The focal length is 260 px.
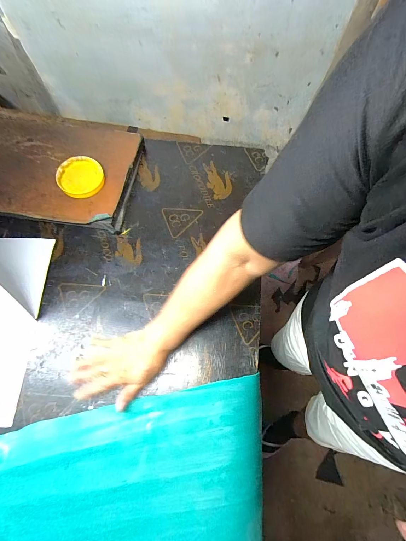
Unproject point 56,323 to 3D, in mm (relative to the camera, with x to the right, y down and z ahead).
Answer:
(-274, 99, 481)

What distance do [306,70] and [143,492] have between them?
1141mm

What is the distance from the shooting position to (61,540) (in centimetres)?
36.1

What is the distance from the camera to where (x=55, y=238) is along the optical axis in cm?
54.9

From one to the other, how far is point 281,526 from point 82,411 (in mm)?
1042

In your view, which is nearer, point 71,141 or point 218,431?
point 218,431

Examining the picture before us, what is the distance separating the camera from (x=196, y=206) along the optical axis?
0.570m

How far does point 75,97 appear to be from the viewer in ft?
3.462

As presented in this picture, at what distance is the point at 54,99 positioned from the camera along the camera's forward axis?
1.078 metres

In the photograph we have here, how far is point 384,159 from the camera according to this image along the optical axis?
0.144 meters

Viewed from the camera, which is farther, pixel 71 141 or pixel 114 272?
pixel 71 141

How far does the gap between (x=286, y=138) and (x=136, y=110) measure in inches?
25.35

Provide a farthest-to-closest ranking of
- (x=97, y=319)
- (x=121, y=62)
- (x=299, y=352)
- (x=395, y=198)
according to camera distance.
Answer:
(x=121, y=62) > (x=299, y=352) > (x=97, y=319) > (x=395, y=198)

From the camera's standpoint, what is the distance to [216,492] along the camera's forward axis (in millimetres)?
379

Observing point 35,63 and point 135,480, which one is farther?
point 35,63

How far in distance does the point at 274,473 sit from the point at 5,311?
3.735 ft

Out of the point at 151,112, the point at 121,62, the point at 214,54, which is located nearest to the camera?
the point at 214,54

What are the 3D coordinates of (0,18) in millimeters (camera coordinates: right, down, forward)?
(-699, -869, 888)

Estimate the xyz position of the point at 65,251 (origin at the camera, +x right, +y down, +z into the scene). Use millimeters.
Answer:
(-287, -39, 537)

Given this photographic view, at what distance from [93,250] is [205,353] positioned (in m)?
0.308

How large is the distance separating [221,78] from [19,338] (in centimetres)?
96.5

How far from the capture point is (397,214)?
149mm

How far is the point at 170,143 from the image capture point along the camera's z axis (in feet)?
2.053
